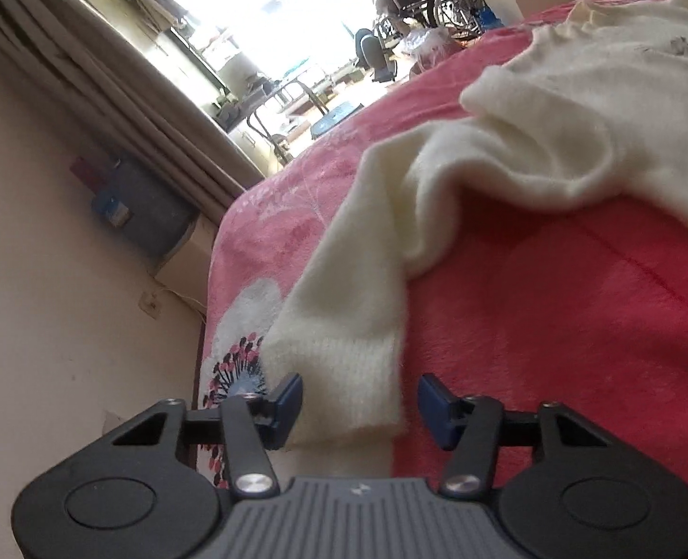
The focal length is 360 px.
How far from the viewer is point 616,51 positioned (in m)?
0.23

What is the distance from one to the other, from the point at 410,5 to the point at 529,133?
1.85 m

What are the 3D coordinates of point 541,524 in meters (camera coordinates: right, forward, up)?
(0.034, 0.043, -0.042)

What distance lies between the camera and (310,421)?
0.600ft

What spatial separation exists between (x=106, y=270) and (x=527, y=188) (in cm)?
127.1

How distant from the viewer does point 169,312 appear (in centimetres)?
123.1

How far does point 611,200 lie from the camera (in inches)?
6.77

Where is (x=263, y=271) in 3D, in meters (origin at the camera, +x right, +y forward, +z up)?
(-0.083, 0.358, 0.009)

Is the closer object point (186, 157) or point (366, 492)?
point (366, 492)

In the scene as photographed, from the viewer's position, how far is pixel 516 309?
17.5 cm

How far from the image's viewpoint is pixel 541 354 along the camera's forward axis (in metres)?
0.15

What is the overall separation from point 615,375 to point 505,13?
71.01 inches

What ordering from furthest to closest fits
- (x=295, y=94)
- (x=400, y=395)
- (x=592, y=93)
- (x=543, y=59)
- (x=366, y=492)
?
(x=295, y=94) → (x=543, y=59) → (x=592, y=93) → (x=400, y=395) → (x=366, y=492)

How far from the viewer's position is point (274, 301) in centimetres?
31.3

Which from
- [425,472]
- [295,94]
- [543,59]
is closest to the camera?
[425,472]

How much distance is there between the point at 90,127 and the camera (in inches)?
40.17

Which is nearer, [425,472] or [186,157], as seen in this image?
[425,472]

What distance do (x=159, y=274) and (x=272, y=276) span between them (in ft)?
3.55

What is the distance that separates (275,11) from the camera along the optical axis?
2.22 meters

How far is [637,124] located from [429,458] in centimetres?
26.7

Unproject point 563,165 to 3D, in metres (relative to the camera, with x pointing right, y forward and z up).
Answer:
(0.146, 0.197, 0.079)

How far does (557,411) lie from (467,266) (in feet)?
0.47

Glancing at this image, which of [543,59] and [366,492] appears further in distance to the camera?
[543,59]
